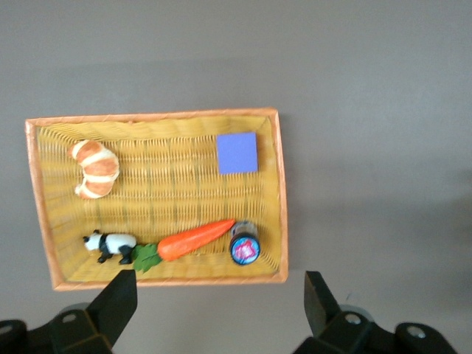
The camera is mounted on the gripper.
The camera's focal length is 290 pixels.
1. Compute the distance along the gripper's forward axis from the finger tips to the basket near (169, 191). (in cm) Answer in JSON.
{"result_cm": 35.0}
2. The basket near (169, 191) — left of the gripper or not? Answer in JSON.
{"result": true}
